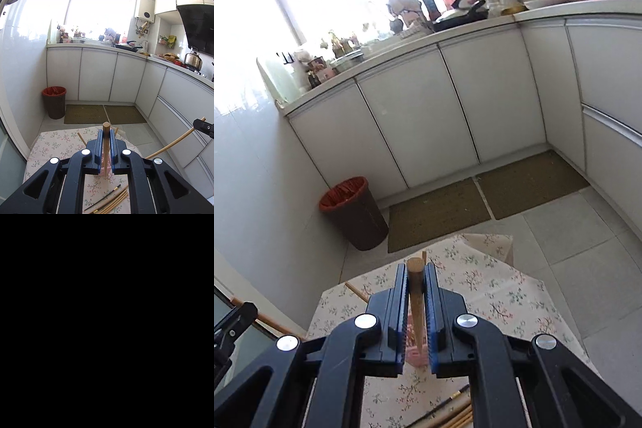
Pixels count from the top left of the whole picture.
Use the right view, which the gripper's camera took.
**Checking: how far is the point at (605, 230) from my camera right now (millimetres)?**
Roughly 785 mm.

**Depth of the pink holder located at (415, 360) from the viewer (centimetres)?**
Roughly 42.3 cm.

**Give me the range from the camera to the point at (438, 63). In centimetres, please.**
That's 96.8 cm.

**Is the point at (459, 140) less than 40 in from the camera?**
No.

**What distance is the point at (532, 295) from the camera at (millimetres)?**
481 mm from the camera.

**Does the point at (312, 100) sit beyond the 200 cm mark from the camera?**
No.

